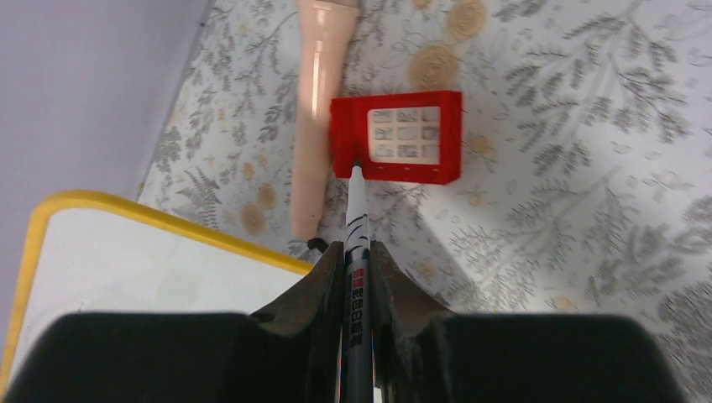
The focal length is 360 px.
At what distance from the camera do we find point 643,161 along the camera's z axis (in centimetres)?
21.8

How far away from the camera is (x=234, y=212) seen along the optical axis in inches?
17.23

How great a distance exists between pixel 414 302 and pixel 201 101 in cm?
41.8

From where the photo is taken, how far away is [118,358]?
0.03 m

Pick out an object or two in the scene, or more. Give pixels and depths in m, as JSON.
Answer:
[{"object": "peach stick", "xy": [315, 110], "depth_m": 0.298}, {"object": "white marker", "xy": [356, 218], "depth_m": 0.152}]

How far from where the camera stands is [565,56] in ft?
0.74

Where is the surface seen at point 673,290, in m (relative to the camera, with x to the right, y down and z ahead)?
(0.196, 0.053, 0.224)

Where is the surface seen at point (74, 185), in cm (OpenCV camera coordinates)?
(-37.4, -2.7, 47.1)

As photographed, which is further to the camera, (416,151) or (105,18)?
(105,18)

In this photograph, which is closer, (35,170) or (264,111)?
(264,111)

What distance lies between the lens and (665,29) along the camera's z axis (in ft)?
0.65

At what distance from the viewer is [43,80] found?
1.137 feet

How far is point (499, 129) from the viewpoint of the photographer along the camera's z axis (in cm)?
25.7

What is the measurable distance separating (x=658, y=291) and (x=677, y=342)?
35 millimetres

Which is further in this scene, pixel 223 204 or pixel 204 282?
pixel 223 204

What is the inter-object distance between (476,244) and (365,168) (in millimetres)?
111

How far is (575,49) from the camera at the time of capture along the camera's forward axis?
0.22m

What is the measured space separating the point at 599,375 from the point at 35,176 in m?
0.56
